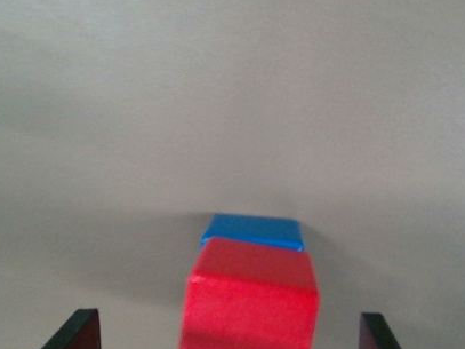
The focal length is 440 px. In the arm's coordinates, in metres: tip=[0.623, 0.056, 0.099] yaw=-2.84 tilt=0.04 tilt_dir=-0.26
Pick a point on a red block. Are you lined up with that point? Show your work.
Red block: at (246, 324)
Spot straight below the gripper: (234, 322)
Offset right in the picture ≈ 0.005 m
Offset up in the picture ≈ -0.001 m
Picture right, in the arm's axes = (cos(yaw), sin(yaw)) = (cos(-2.84), sin(-2.84)) = (-0.955, -0.297)
Picture up, in the arm's axes = (-sin(yaw), cos(yaw)) = (0.297, -0.955)
Move = offset right × picture right + offset up × picture up = 0.005 × (-0.955, -0.297) + (-0.001) × (0.297, -0.955) = (-0.005, -0.001) m
Target = tip + move = (0.623, 0.056) + (-0.005, -0.001) = (0.618, 0.055) m
Length of the move = √((-0.005)² + (-0.001)²) = 0.005 m
Lined up (within 0.02 m)? 0.005 < 0.02, so yes
